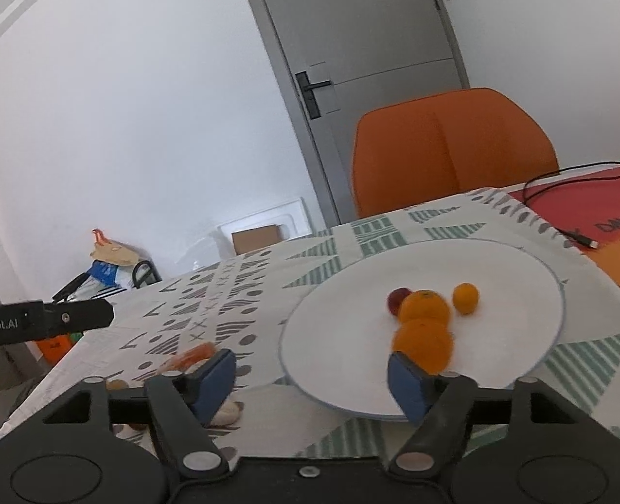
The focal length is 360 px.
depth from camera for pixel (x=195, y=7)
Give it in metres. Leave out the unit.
1.43
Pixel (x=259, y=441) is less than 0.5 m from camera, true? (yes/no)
Yes
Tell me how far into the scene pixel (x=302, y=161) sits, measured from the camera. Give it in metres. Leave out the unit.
1.71
